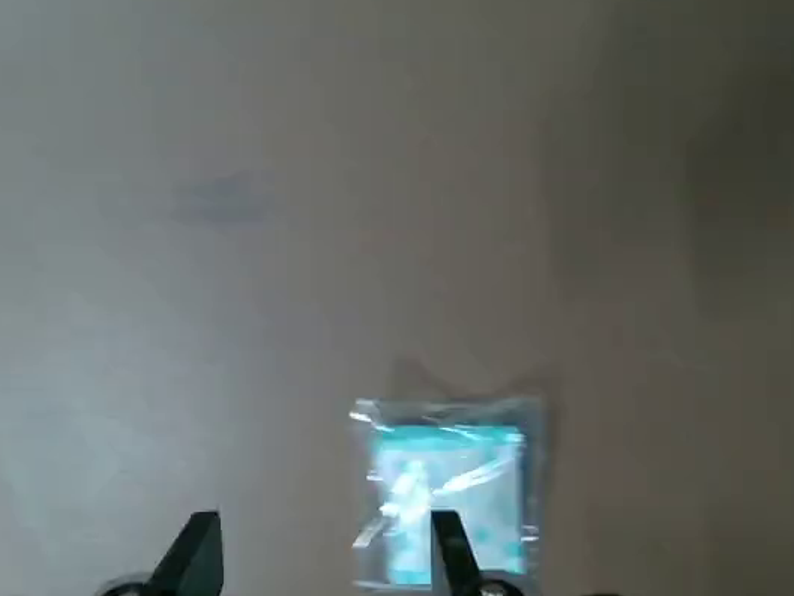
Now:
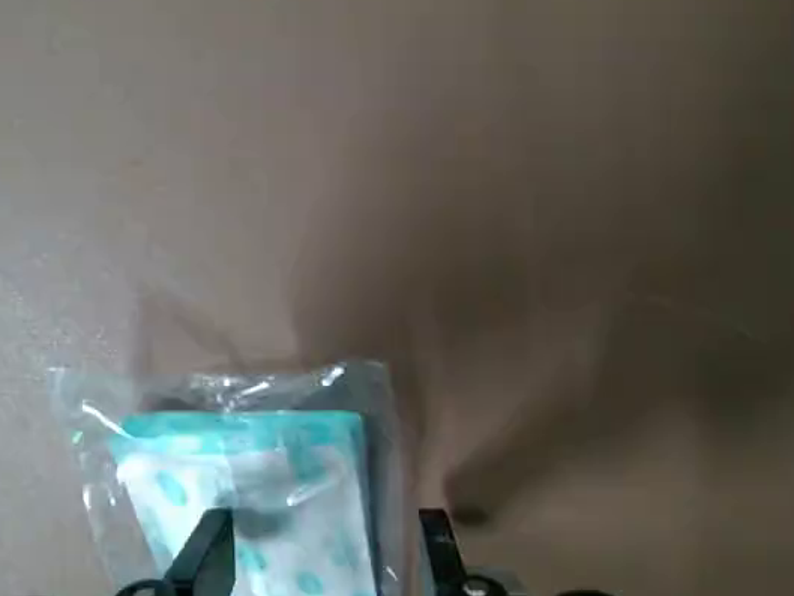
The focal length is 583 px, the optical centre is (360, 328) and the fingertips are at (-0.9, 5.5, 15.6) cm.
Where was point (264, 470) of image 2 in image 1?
[460, 460]
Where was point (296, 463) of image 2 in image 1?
[479, 456]
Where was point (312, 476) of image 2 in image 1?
[489, 465]
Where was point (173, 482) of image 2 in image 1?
[407, 466]
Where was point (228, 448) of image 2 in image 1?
[441, 446]
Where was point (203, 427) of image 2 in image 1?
[428, 434]
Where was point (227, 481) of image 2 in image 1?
[438, 466]
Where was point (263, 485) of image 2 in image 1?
[459, 469]
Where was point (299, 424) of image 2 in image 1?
[483, 433]
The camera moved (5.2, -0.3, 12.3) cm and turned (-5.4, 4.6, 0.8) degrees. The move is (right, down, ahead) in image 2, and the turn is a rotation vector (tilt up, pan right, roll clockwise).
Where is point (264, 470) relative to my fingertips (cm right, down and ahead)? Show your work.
In image 1: (460, 460)
Lens distortion: small
Without the rotation = (460, 460) rotated by (5.4, -4.6, -0.8) degrees = (413, 401)
Parallax in x = 413 - 264 = 149 px
Pixels from centre = 413 - 360 = 53 px
Depth = (focal length * move right - pixels from centre * move ahead) / parallax = (583 * 5.2 - 53 * 12.3) / 149 = (3031.6 - 651.9) / 149 = 2379.7 / 149 = 16.0 cm
Right of the camera = (x - centre x) * depth / focal length = (264 - 360) * 16.0 / 583 = -2.6 cm
Down from the camera = (y - centre y) * depth / focal length = (470 - 328) * 16.0 / 583 = 3.9 cm
From the fingertips = (right, down, depth) - fingertips = (-2.6, 3.9, 16.0) - (-0.9, 5.5, 15.6) = (-1.7, -1.6, 0.4) cm
Between the fingers? maybe
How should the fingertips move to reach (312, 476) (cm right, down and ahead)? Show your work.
In image 1: (489, 465)
Lens distortion: small
Without the rotation = (489, 465) rotated by (5.4, -4.6, -0.8) degrees = (440, 405)
Parallax in x = 440 - 312 = 128 px
Pixels from centre = 440 - 360 = 80 px
Depth = (focal length * move right - pixels from centre * move ahead) / parallax = (583 * 5.2 - 80 * 12.3) / 128 = (3031.6 - 984) / 128 = 2047.6 / 128 = 16.0 cm
Right of the camera = (x - centre x) * depth / focal length = (312 - 360) * 16.0 / 583 = -1.3 cm
Down from the camera = (y - centre y) * depth / focal length = (476 - 328) * 16.0 / 583 = 4.1 cm
From the fingertips = (right, down, depth) - fingertips = (-1.3, 4.1, 16.0) - (-0.9, 5.5, 15.6) = (-0.4, -1.4, 0.4) cm
Between the fingers? maybe
